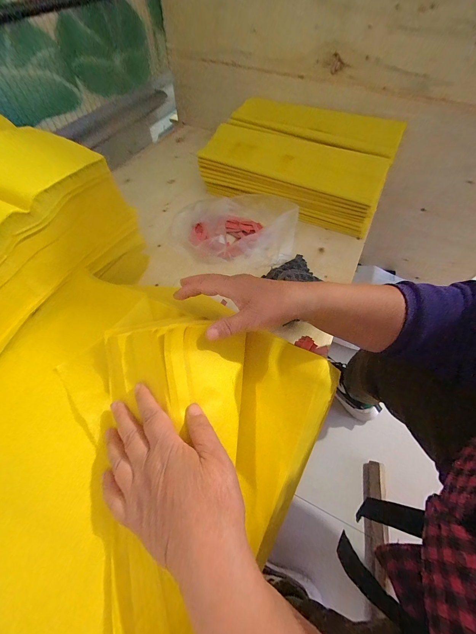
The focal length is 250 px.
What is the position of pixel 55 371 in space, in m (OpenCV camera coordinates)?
(-0.205, 0.061, 0.277)

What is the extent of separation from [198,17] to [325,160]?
0.514 m

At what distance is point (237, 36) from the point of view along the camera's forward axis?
0.594m

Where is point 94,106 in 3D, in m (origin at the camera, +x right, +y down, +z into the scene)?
(-0.312, -0.459, 0.538)

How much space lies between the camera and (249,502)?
0.250 m

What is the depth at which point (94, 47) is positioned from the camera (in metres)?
0.502

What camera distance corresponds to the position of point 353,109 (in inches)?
23.59

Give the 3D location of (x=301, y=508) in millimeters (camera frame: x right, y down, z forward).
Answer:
(162, 486, 627)

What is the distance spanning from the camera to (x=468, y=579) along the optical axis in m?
0.170

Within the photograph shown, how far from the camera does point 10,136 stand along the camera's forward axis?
28.6 centimetres

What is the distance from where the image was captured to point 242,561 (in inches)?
6.28

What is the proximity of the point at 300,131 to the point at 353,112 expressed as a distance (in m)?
0.184

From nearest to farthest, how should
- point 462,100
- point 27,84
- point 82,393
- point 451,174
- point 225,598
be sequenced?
point 225,598
point 82,393
point 27,84
point 462,100
point 451,174

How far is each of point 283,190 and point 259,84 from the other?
15.02 inches

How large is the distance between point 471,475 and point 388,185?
2.250ft

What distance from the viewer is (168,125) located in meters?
0.809

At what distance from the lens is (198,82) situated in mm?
698

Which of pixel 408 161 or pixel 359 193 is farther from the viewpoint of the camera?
pixel 408 161

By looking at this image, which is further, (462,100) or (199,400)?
(462,100)

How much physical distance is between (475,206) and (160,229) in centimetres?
76.5

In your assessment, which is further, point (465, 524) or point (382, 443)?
point (382, 443)

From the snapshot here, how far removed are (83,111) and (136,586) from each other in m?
0.762

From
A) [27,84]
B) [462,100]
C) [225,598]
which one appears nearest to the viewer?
[225,598]
